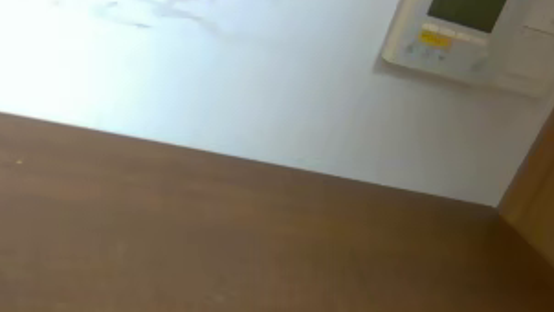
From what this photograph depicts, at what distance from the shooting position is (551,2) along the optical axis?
0.693 m

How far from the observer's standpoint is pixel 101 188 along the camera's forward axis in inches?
19.81

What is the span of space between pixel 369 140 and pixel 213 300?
34.9cm

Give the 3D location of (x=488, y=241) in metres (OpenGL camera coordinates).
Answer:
(0.235, -0.096, -0.678)

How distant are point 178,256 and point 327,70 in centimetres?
29.4

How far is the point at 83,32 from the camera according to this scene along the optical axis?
1.877ft

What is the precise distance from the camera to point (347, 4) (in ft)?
2.072

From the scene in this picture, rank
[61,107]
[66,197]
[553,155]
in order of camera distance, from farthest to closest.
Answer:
1. [553,155]
2. [61,107]
3. [66,197]

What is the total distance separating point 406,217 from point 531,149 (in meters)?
0.213

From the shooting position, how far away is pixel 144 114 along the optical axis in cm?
62.0

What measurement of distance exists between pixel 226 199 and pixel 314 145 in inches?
6.45

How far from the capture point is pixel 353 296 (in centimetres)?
47.8

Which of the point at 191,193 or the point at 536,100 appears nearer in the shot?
the point at 191,193

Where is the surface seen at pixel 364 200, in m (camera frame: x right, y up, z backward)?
(0.095, -0.051, -0.666)

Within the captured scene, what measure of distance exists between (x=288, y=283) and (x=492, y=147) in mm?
400

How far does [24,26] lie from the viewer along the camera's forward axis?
555mm

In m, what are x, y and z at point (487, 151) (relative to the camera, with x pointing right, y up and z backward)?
(0.255, 0.004, -0.753)

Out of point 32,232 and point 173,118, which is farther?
point 173,118

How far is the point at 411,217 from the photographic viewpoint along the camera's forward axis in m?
0.670

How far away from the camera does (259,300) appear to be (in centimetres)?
43.0

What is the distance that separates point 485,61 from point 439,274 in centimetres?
26.6

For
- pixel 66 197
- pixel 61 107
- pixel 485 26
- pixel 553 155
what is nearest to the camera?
pixel 66 197

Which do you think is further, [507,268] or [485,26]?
[485,26]
